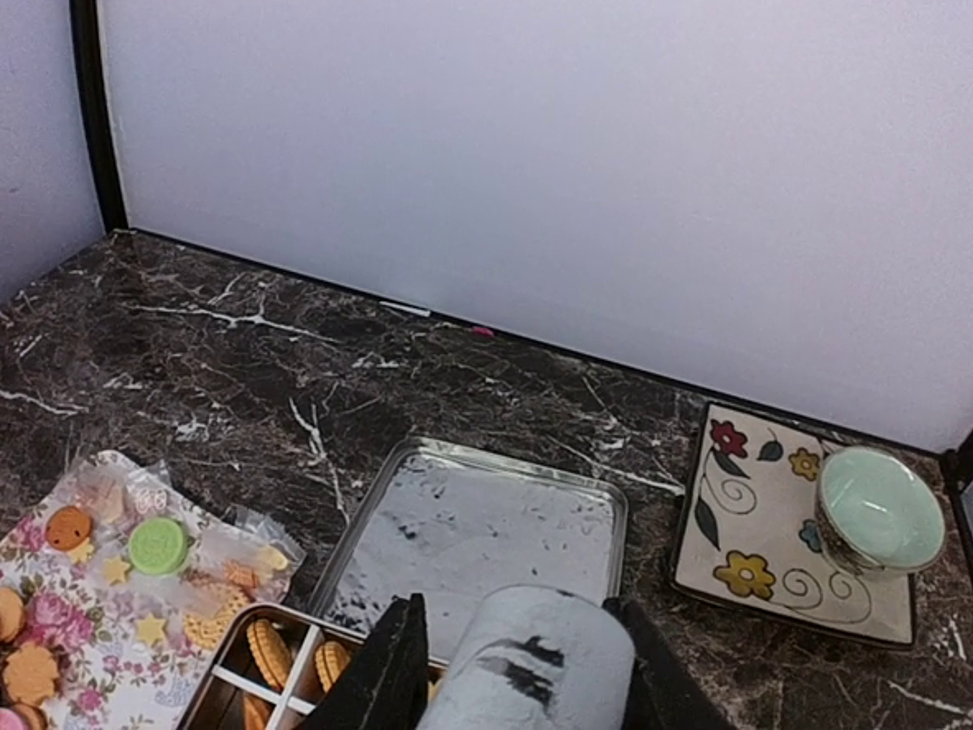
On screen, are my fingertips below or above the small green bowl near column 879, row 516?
below
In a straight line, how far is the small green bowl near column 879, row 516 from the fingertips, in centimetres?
~41.7 centimeters
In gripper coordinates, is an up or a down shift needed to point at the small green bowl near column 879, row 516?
down
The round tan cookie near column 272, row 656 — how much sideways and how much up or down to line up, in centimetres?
12.7 centimeters left, then 17.2 centimeters down
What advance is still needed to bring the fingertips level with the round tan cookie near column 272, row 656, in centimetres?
~8.7 centimeters
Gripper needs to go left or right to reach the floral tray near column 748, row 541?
right
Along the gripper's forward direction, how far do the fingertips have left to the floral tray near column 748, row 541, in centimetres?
~22.1 centimeters
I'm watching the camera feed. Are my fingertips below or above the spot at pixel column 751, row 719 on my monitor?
above
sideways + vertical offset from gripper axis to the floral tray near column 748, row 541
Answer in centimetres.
18.0 centimeters right, then 22.2 centimeters down
